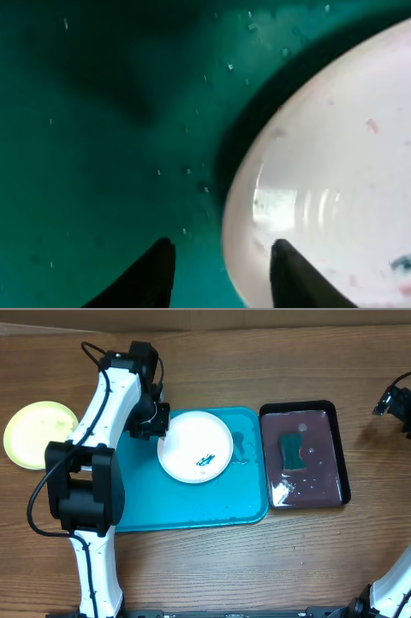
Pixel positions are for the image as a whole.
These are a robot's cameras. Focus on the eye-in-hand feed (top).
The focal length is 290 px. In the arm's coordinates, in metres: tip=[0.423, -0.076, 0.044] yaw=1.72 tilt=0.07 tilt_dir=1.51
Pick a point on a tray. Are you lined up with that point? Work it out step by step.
Tray: pixel (73, 124)
Where the gripper would land: (215, 177)
Offset right in the picture ≈ -0.059 m
Offset up in the picture ≈ 0.028 m
Picture right, in the arm's axes = (cos(yaw), sin(yaw)) = (cos(1.72), sin(1.72)) = (-0.149, 0.989)
Picture up, in the arm's axes = (-sin(yaw), cos(yaw)) = (-0.989, -0.149)
Move = offset right × picture right + offset up × picture up = -0.059 × (-0.149, 0.989) + 0.028 × (-0.989, -0.149) = (-0.019, -0.063) m
New position = tip + move = (0.423, -0.076) + (-0.019, -0.063) = (0.404, -0.139) m
Distance to move = √((-0.019)² + (-0.063)²) = 0.066 m
Lined up (within 0.02 m)? 0.066 ≥ 0.02, so no
